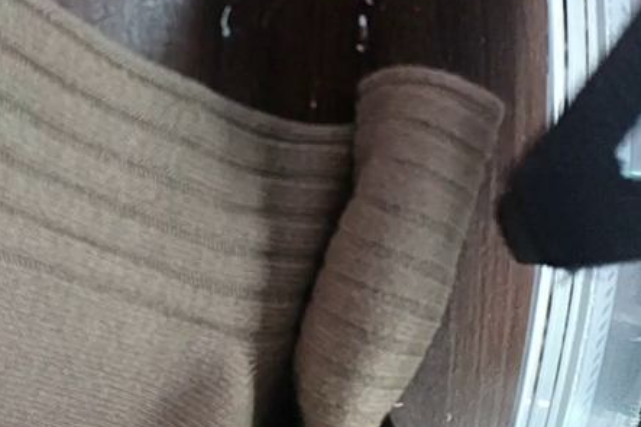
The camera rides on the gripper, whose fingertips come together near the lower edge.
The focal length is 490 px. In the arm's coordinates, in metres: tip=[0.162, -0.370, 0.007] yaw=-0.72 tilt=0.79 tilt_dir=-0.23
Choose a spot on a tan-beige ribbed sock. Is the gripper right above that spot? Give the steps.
Tan-beige ribbed sock: at (93, 238)
Going straight down, the gripper lands at: (314, 398)
Gap right in the picture ≈ -0.044 m
Gap up in the picture ≈ 0.044 m
Picture right, in the arm's axes = (cos(yaw), sin(yaw)) = (cos(-0.72), sin(-0.72)) = (0.752, -0.659)
Picture up, in the arm's axes = (-sin(yaw), cos(yaw)) = (0.659, 0.752)
Move = gap right × picture right + gap up × picture up = -0.044 × (0.752, -0.659) + 0.044 × (0.659, 0.752) = (-0.004, 0.062) m
New position = tip + move = (0.162, -0.370) + (-0.004, 0.062) = (0.158, -0.308) m
Length of the move = √((-0.004)² + 0.062²) = 0.062 m
Lined up (within 0.02 m)? 0.062 ≥ 0.02, so no
